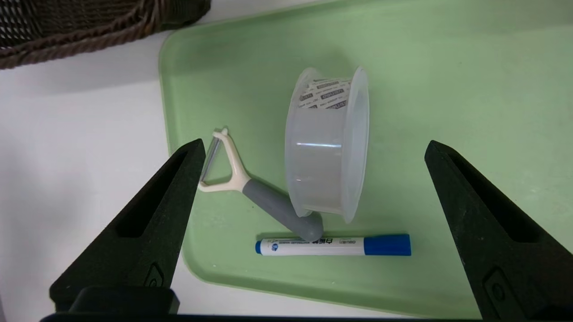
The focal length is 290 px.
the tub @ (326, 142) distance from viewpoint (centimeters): 15.8
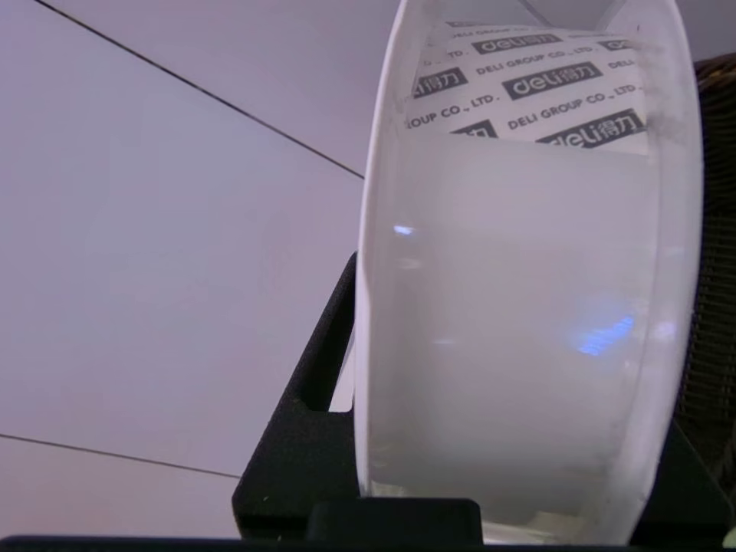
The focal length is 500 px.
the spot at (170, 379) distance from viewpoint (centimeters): 56.5
